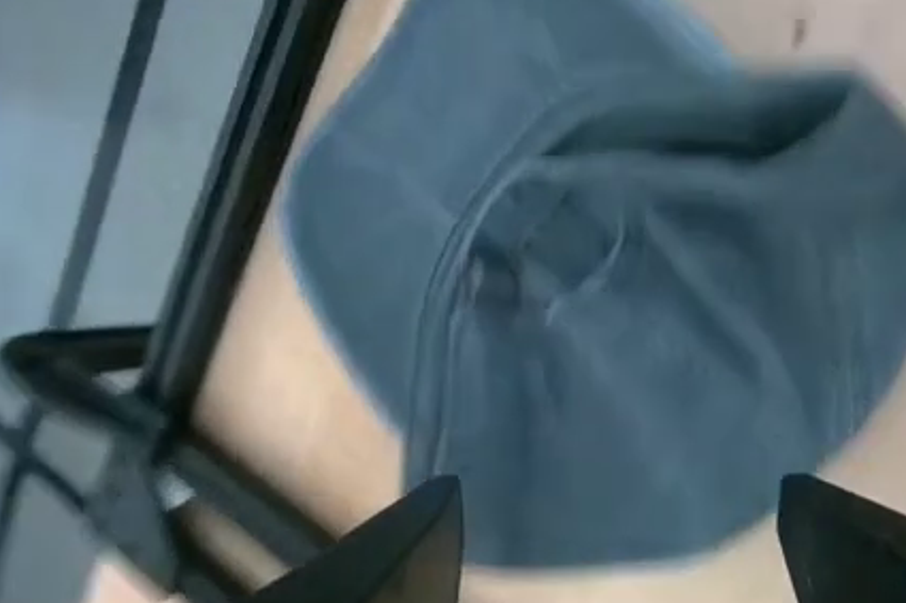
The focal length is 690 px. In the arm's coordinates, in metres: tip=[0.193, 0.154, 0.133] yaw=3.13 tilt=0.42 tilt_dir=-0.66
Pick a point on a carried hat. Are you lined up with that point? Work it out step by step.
Carried hat: pixel (617, 226)
Where the gripper would land: (707, 403)
Error right in the image ≈ -0.030 m
Error up in the image ≈ 0.056 m
Image right, in the arm's axes = (cos(yaw), sin(yaw)) = (cos(3.13), sin(3.13)) = (-1.000, 0.012)
Image up, in the arm's axes = (-sin(yaw), cos(yaw)) = (-0.012, -1.000)
Move = error right × image right + error up × image up = -0.030 × (-1.000, 0.012) + 0.056 × (-0.012, -1.000) = (0.029, -0.056) m
New position = tip + move = (0.193, 0.154) + (0.029, -0.056) = (0.222, 0.098) m
Distance to move = √(0.029² + (-0.056)²) = 0.063 m
Lined up (within 0.02 m)? 0.063 ≥ 0.02, so no
